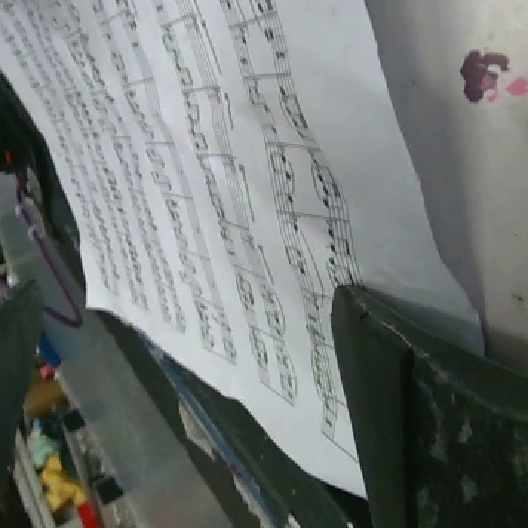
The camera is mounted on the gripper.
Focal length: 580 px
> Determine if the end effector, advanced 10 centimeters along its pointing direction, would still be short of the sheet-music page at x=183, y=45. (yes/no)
No
